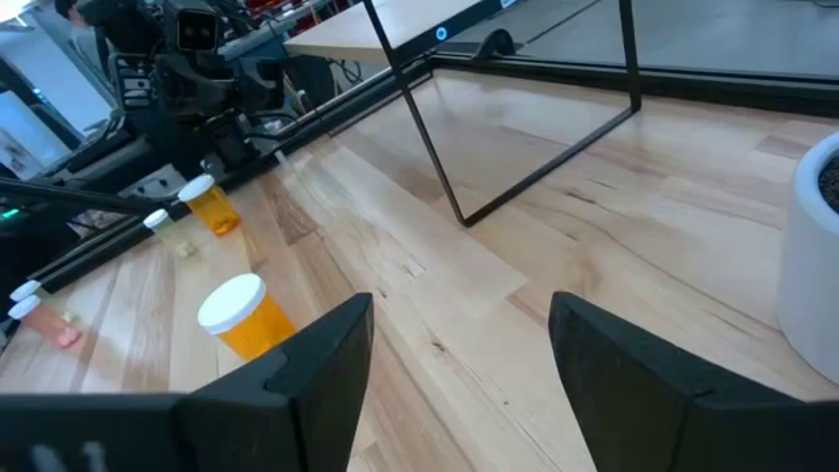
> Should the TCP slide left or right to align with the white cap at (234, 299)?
left
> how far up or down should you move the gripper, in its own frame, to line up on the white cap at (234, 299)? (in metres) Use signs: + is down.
0.076
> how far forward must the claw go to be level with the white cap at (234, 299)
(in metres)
0.141
